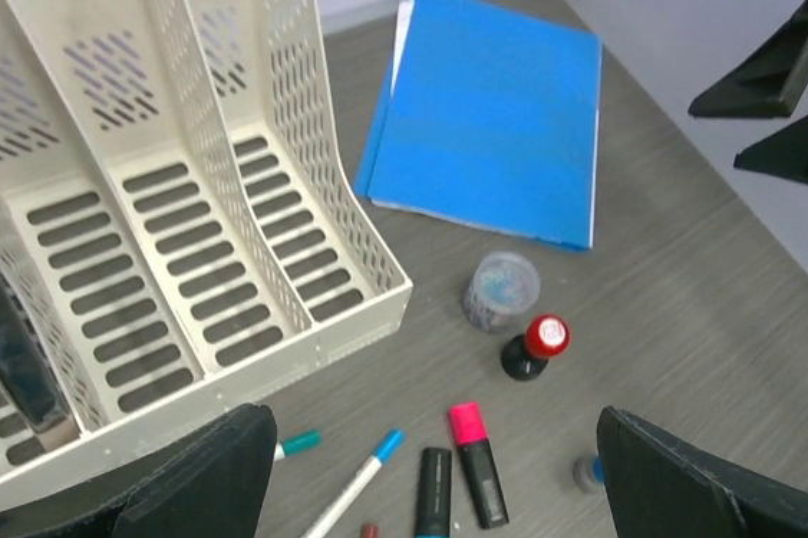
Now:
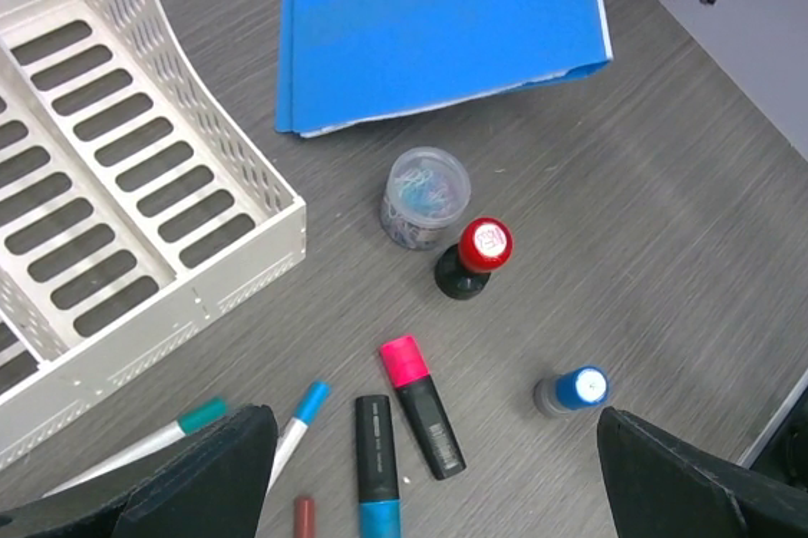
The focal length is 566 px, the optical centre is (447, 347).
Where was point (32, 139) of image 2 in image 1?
[212, 216]
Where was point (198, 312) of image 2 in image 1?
[313, 358]
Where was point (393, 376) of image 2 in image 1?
[457, 434]
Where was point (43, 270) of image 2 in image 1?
[201, 312]
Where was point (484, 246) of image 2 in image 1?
[546, 336]
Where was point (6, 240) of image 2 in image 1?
[179, 286]
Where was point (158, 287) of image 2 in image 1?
[284, 335]
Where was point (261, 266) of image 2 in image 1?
[368, 329]
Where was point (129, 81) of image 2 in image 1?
[288, 182]
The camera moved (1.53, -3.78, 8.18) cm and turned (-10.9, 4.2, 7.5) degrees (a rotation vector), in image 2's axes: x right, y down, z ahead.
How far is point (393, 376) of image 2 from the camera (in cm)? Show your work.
Same point in image 1: (457, 434)
Lens distortion: small
With the camera's turn undone = (457, 434) rotated by (10.9, -4.2, -7.5) degrees = (420, 327)
Shift in y = 327 - 376 = -49 px
Pixels from centre = 327 - 347 = -20 px
Depth = (focal length * move down - pixels from centre * move ahead) / shift = (566 * (-3.78) - (-20) * 8.18) / (-49) = (-2139.48 - (-163.6)) / (-49) = -1975.88 / (-49) = 40.3 cm
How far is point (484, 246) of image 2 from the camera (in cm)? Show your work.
Same point in image 1: (546, 336)
Lens distortion: small
With the camera's turn undone = (546, 336) rotated by (10.9, -4.2, -7.5) degrees = (496, 217)
Shift in y = 217 - 246 = -29 px
Pixels from centre = 217 - 347 = -130 px
Depth = (focal length * move down - pixels from centre * move ahead) / shift = (566 * (-3.78) - (-130) * 8.18) / (-29) = (-2139.48 - (-1063.4)) / (-29) = -1076.08 / (-29) = 37.1 cm
